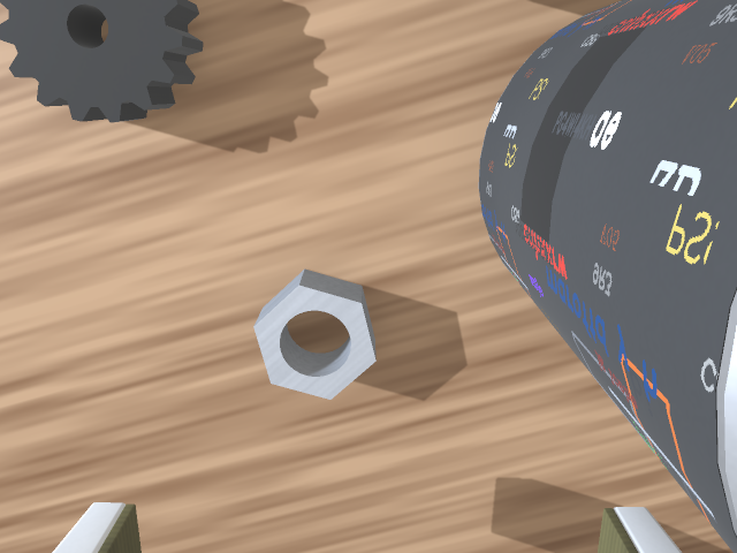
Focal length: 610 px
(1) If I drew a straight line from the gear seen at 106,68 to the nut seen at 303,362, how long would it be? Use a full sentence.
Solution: The actual distance between the gear seen at 106,68 and the nut seen at 303,362 is close to 7.8 cm.
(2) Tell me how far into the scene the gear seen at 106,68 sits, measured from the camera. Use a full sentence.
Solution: The distance between the lens and the gear seen at 106,68 is 12.3 cm.
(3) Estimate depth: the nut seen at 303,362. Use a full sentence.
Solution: In this image, the depth of the nut seen at 303,362 is roughly 15.1 cm.
